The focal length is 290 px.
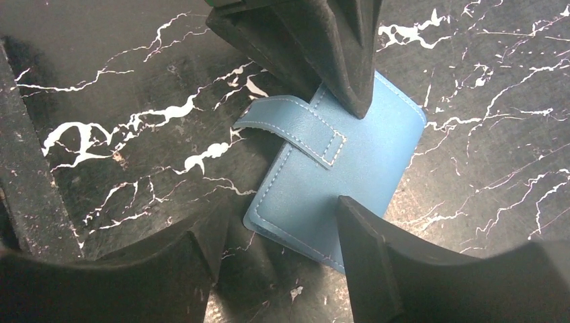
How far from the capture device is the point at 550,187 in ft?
0.67

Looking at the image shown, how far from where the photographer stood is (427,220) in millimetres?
189

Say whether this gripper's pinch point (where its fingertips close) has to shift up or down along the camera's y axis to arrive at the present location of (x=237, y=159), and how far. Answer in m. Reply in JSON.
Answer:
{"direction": "up", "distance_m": 0.021}

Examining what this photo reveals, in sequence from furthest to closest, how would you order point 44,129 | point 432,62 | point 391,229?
point 432,62
point 44,129
point 391,229

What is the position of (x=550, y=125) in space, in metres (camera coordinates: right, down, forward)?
(0.196, -0.029, 0.213)

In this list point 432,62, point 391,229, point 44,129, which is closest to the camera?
point 391,229

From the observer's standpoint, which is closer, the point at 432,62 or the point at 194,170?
the point at 194,170

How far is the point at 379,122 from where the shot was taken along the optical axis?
161 millimetres

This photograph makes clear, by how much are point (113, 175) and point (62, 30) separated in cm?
9.7

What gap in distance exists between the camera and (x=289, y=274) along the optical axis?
17.3cm

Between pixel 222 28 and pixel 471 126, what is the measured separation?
0.18 metres

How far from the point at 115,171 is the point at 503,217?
0.25 meters

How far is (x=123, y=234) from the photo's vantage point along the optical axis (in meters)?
0.17

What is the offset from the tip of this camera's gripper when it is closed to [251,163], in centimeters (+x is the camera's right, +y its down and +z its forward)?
(-1.3, -1.8, 3.1)

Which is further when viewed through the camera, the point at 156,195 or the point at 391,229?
the point at 156,195

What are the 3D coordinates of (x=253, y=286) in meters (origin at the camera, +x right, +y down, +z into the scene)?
(-0.019, 0.071, 0.169)

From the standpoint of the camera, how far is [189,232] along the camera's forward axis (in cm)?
9.4

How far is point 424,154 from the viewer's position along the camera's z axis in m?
0.20

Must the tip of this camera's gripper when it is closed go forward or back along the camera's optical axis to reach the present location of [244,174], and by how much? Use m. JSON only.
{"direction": "forward", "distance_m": 0.029}

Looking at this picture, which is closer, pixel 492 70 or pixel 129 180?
pixel 129 180

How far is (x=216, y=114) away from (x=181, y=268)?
0.12 metres

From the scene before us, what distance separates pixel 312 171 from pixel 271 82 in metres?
0.07

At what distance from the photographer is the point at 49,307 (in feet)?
0.14

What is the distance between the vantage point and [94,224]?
0.536 ft

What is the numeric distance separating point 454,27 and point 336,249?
187 mm

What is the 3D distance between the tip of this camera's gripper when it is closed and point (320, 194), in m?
0.03

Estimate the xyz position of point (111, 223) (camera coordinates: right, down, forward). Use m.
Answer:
(-0.099, 0.034, 0.165)
